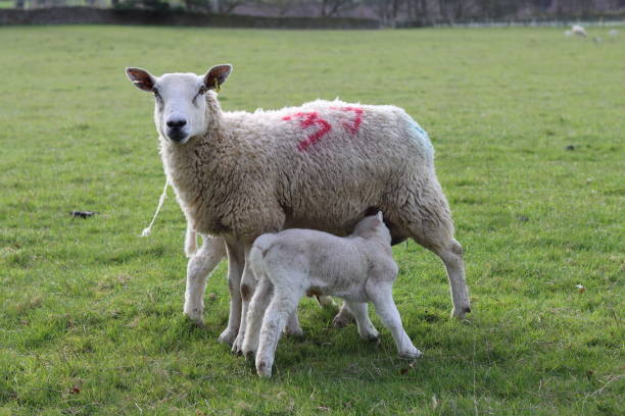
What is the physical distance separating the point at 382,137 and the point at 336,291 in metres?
1.42

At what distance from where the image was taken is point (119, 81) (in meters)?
21.7

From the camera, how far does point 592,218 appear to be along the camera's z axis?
25.0 ft

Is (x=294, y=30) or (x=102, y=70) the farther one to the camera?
(x=294, y=30)

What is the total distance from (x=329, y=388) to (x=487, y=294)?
2.20 metres

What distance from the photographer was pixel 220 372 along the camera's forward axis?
444cm

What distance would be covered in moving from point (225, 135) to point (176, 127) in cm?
51

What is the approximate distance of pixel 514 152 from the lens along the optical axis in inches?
441

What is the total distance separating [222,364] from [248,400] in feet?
2.09

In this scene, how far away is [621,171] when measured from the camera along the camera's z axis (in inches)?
384

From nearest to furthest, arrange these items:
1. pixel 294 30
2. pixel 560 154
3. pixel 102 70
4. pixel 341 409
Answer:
pixel 341 409 → pixel 560 154 → pixel 102 70 → pixel 294 30

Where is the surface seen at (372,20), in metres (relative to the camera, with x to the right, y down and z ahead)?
(5.04, -15.82, 58.28)

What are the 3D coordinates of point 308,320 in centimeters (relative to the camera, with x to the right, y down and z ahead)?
(-3, 89, 547)

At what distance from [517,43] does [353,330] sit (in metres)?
35.7

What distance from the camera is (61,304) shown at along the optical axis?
18.3ft

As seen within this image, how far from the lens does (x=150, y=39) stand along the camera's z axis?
37062 millimetres

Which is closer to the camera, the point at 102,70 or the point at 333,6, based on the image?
the point at 102,70

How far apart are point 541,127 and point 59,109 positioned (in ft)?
35.5

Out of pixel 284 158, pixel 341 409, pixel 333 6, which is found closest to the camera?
pixel 341 409

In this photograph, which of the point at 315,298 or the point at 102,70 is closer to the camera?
the point at 315,298

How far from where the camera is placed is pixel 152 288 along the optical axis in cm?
595

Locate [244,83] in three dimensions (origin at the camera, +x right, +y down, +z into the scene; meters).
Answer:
(-2.06, -3.79, 20.91)

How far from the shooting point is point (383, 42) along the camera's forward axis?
39.5 meters
